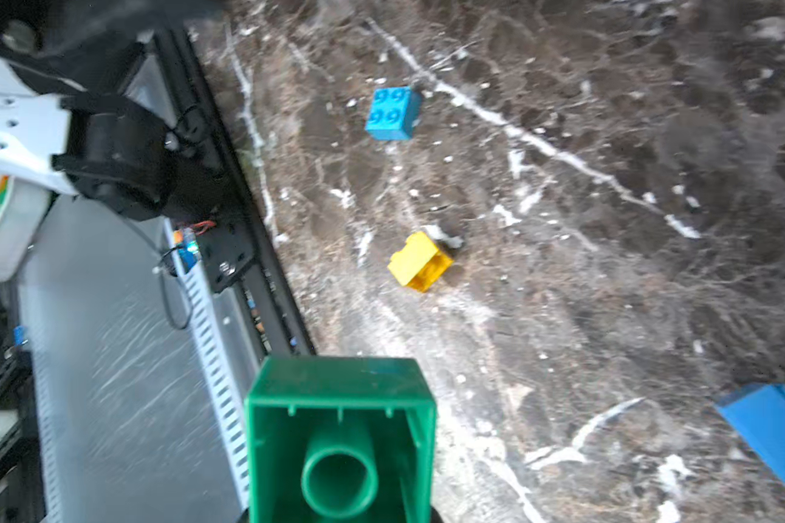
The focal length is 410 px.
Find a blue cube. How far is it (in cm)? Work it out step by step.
Pixel: (394, 101)
Edge pixels: (371, 108), (415, 119)
Apparent span = √((415 − 371)² + (119 − 108)²) = 45 px
Real span ≈ 3.5 cm
Distance = focal length × real span ÷ apparent span = 410 × 3.5 ÷ 45 = 31.9 cm
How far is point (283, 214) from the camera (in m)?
0.396
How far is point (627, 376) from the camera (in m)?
0.228
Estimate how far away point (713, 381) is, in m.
0.208
